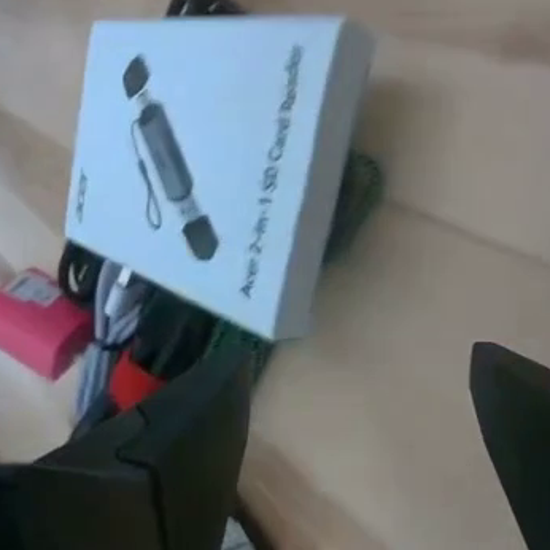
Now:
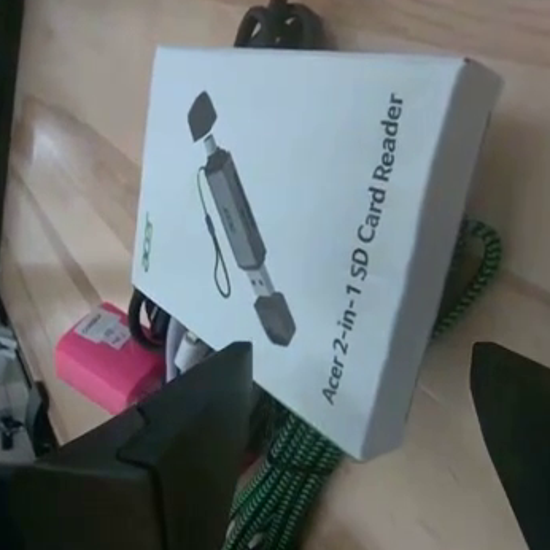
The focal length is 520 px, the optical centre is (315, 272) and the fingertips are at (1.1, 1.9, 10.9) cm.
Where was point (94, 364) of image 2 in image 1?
[22, 321]
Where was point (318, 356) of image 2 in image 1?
[237, 262]
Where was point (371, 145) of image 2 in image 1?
[276, 85]
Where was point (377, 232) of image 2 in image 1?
[284, 151]
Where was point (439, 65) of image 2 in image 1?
[327, 23]
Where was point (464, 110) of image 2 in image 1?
[348, 56]
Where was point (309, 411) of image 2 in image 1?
[230, 308]
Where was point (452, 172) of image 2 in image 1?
[339, 103]
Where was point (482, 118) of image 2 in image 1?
[362, 64]
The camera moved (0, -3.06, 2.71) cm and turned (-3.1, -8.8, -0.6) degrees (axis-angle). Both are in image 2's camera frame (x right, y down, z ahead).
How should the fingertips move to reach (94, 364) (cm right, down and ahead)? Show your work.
In image 1: (22, 321)
Lens distortion: small
With the camera's turn undone = (22, 321) rotated by (3.1, 8.8, 0.6) degrees = (120, 288)
Disparity in y = 288 - 364 = -76 px
Pixels from centre = 288 - 272 = 16 px
Depth = (focal length · move down - pixels from centre · move ahead) / disparity = (520 · (-3.06) - 16 · 2.71) / (-76) = (-1591.2 - 43.36) / (-76) = -1634.56 / (-76) = 21.5 cm
Right of the camera = (x - centre x) · depth / focal length = (94 - 315) · 21.5 / 520 = -9.1 cm
Down from the camera = (y - centre y) · depth / focal length = (364 - 272) · 21.5 / 520 = 3.8 cm
From the fingertips = (right, down, depth) - fingertips = (-9.1, 3.8, 21.5) - (1.1, 1.9, 10.9) = (-10.2, 1.9, 10.6) cm
Between the fingers? no
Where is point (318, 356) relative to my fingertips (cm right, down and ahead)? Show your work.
In image 1: (237, 262)
Lens distortion: small
With the camera's turn undone = (237, 262) rotated by (3.1, 8.8, 0.6) degrees = (318, 234)
Disparity in y = 234 - 356 = -122 px
Pixels from centre = 234 - 272 = -38 px
Depth = (focal length · move down - pixels from centre · move ahead) / disparity = (520 · (-3.06) - (-38) · 2.71) / (-122) = (-1591.2 - (-102.98)) / (-122) = -1488.22 / (-122) = 12.2 cm
Right of the camera = (x - centre x) · depth / focal length = (318 - 315) · 12.2 / 520 = 0.1 cm
Down from the camera = (y - centre y) · depth / focal length = (356 - 272) · 12.2 / 520 = 2.0 cm
From the fingertips = (right, down, depth) - fingertips = (0.1, 2.0, 12.2) - (1.1, 1.9, 10.9) = (-1.0, 0.1, 1.3) cm
Between the fingers? maybe
